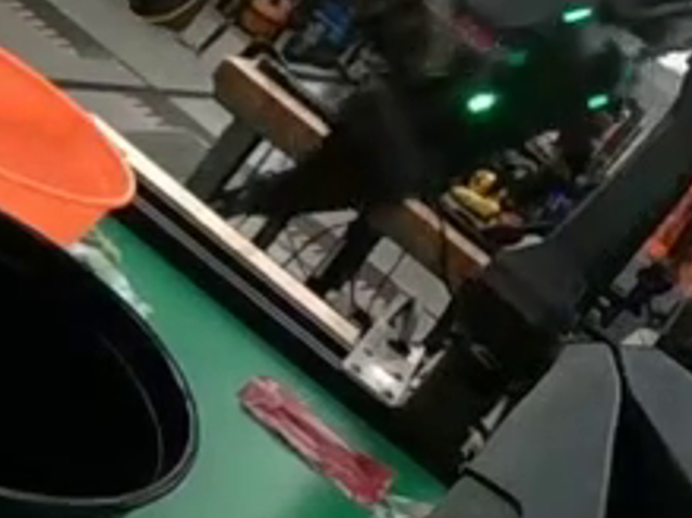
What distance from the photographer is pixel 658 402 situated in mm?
86

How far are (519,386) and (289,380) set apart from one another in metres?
0.169

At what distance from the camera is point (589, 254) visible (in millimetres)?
732

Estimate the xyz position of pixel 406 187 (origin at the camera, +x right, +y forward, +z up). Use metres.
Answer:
(0.032, 0.522, 0.036)

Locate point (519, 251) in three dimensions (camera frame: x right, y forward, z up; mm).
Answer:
(129, 743, 6)

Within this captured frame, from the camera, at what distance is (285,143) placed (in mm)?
1823

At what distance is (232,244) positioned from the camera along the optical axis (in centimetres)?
84.6

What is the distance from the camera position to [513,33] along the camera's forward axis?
497 millimetres

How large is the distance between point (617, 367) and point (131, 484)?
0.792 feet

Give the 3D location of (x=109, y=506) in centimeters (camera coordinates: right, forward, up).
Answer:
(-5.5, 26.3, -6.0)

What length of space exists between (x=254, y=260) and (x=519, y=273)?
231 millimetres

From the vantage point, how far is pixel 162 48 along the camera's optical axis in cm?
514.0

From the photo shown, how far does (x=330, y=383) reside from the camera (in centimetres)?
76.9

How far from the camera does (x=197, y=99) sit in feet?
16.208

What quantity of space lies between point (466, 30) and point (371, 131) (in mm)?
74

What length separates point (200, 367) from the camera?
667 mm

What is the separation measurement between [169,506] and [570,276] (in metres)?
0.343
